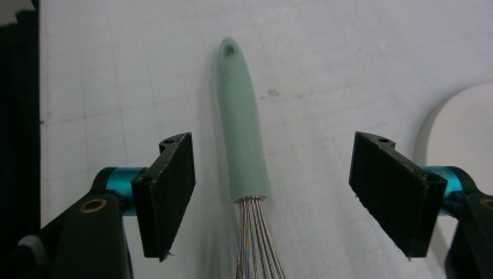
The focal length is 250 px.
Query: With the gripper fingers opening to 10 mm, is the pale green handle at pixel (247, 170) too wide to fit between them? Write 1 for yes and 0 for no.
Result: 1
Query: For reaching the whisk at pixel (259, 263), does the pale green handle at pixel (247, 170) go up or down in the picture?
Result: down
